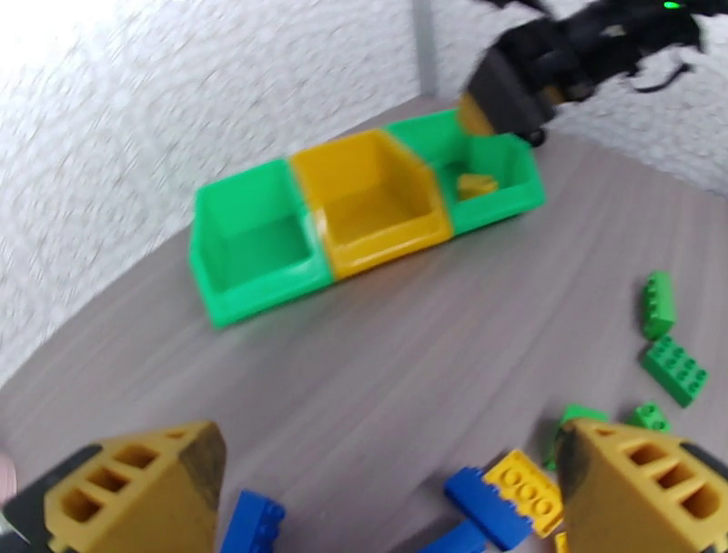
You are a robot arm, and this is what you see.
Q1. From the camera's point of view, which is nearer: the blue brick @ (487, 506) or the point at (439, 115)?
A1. blue brick @ (487, 506)

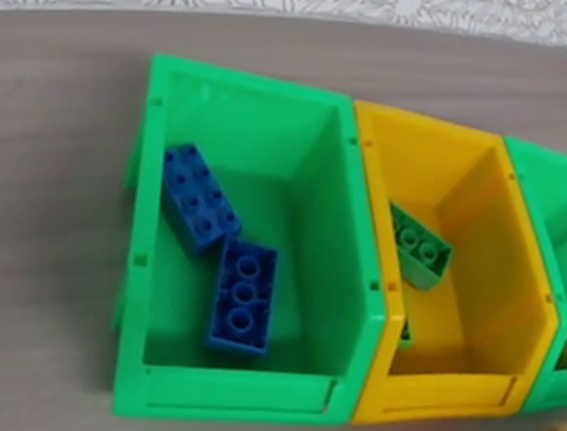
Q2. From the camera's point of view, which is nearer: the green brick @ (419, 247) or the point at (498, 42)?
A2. green brick @ (419, 247)

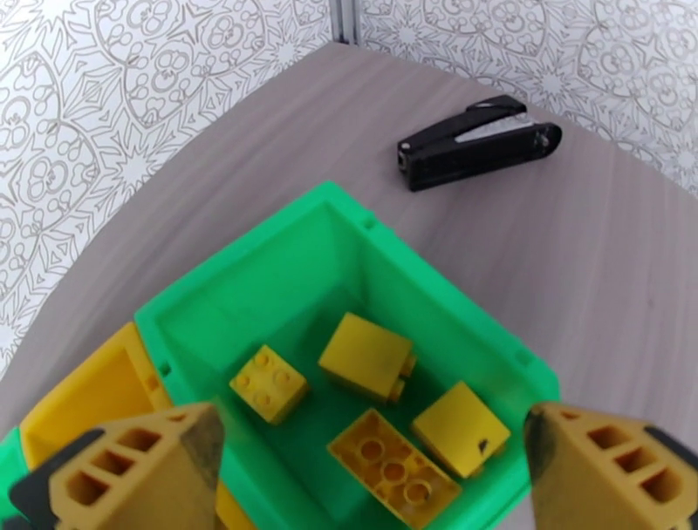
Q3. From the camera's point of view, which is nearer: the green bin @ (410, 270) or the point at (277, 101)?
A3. green bin @ (410, 270)

